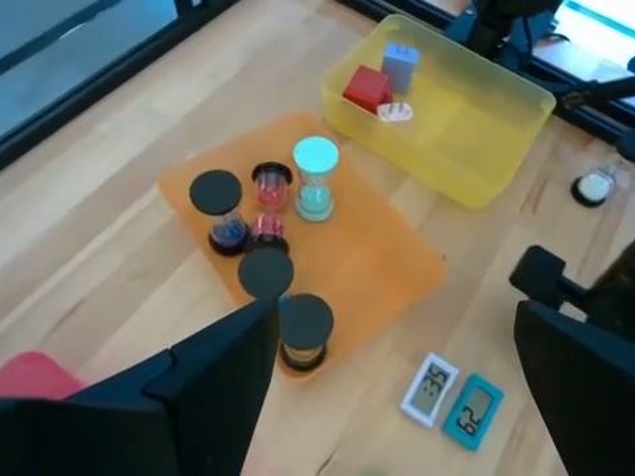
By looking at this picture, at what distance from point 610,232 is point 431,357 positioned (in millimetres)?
304

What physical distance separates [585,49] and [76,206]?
2.570 ft

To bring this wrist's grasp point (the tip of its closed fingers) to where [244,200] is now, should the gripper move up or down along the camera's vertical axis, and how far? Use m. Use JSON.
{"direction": "up", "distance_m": 0.064}

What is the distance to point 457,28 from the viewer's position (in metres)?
0.629

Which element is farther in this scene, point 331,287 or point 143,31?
point 143,31

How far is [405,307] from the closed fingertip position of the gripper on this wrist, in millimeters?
361

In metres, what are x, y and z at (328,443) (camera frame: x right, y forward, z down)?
(0.011, 0.393, 0.190)

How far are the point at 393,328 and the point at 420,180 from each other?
0.198 metres

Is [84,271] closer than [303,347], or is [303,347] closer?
[303,347]

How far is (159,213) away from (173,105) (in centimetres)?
16.4

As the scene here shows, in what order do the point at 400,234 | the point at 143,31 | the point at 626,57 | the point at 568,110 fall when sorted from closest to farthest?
1. the point at 400,234
2. the point at 568,110
3. the point at 626,57
4. the point at 143,31

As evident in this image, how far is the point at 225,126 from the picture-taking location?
0.564 metres

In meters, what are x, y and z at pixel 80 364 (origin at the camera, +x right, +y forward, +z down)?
(-0.223, 0.422, 0.119)

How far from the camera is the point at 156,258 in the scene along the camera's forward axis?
47.5 cm

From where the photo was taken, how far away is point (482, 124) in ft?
1.909

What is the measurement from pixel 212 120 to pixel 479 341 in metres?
0.423

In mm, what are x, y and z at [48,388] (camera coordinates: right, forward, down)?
(-221, 370, 124)

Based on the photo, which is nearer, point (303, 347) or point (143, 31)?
point (303, 347)

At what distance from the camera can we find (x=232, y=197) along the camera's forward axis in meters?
0.398

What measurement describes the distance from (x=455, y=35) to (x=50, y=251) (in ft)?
1.972

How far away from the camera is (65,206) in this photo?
1.643 feet

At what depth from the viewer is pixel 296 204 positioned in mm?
502

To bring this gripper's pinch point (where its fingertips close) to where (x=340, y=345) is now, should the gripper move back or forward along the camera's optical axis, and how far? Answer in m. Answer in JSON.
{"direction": "forward", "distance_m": 0.328}

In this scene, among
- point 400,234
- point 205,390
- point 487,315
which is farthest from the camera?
point 400,234

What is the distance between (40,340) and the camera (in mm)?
431

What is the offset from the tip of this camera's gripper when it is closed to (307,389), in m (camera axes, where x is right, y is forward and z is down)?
(-0.029, 0.308, 0.127)

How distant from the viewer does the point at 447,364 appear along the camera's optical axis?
0.415m
